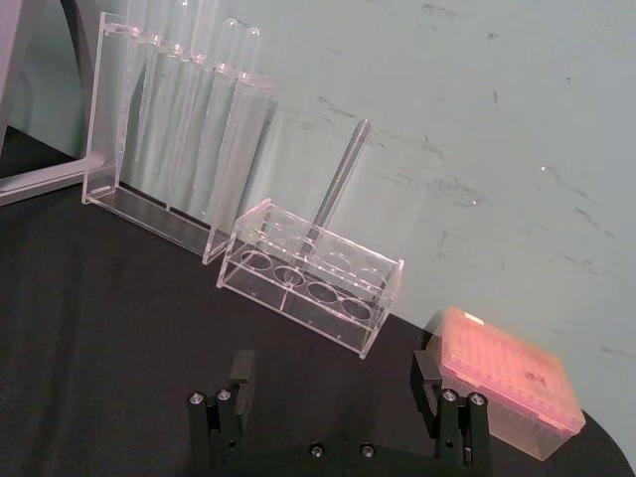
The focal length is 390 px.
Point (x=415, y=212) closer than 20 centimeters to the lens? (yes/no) No
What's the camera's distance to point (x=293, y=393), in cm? I'd estimate 29.6 centimeters.
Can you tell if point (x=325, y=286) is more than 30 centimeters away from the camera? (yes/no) Yes
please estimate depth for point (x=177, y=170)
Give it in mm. That's 450 millimeters.
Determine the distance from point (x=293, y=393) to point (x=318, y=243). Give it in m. Roughly 0.164 meters in a straight line.
